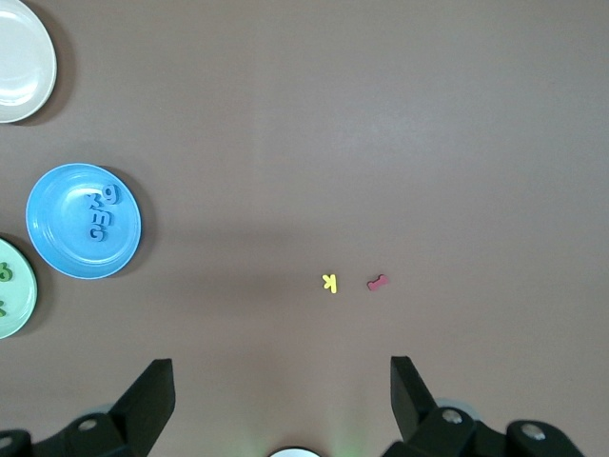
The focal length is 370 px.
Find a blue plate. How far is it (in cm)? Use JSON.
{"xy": [61, 244], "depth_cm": 63.7}
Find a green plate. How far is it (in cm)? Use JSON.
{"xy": [14, 285], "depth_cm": 65.4}
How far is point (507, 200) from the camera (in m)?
0.609
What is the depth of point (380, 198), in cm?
61.7
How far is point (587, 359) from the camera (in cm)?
64.8
